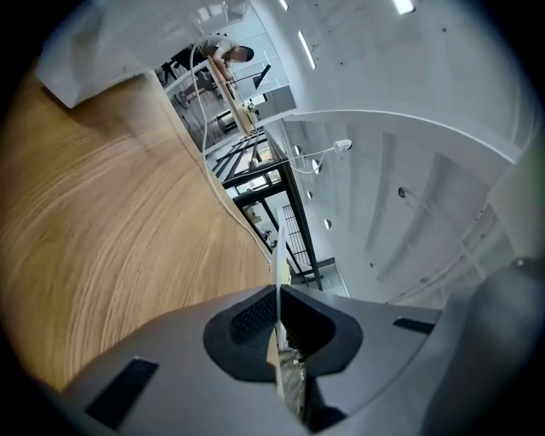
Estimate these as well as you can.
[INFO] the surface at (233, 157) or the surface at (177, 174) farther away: the surface at (233, 157)
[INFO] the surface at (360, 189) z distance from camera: 4.09 metres
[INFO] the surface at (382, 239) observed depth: 3.69 metres
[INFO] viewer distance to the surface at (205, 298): 0.20 metres
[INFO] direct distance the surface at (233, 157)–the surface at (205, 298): 2.00 metres
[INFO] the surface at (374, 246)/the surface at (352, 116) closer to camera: the surface at (352, 116)
